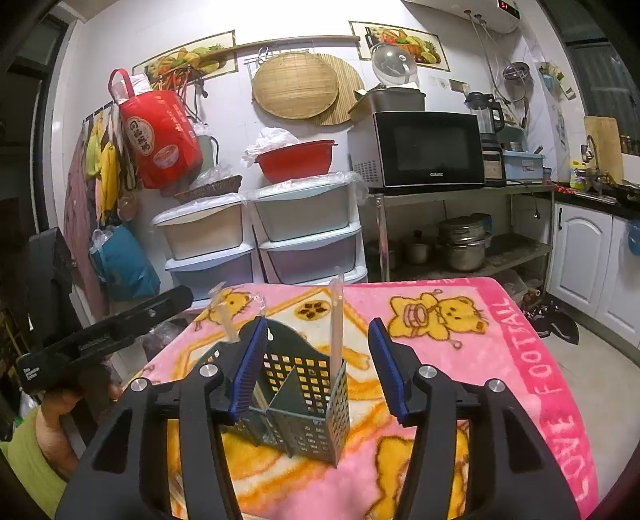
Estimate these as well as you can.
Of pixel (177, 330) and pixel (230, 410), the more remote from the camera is pixel (177, 330).
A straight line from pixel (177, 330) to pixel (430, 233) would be 134.7 centimeters long.
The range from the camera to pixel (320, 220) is 77.5 centimeters.
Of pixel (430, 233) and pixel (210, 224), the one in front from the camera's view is pixel (210, 224).
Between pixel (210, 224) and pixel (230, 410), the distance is 78.0 centimeters.
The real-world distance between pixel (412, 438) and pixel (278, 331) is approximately 21.7 centimeters.
